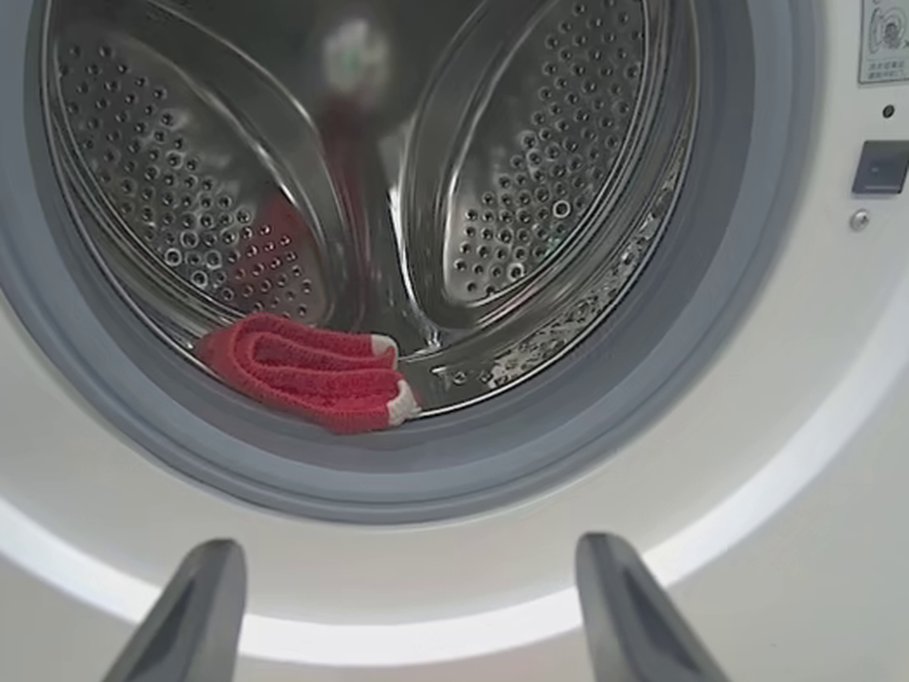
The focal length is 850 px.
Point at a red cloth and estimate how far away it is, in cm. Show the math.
Location: (307, 371)
Edges: (197, 351), (413, 395)
Size in pixels = √((413 - 197)² + (395 - 351)²) = 220 px
Real size ≈ 9.5 cm
Distance = focal length × real size / size in pixels = 850 × 9.5 / 220 = 36.7 cm
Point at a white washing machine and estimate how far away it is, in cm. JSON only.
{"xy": [785, 28], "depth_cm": 29.1}
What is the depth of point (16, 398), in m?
0.311
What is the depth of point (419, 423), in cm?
37.7
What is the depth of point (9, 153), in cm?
26.3
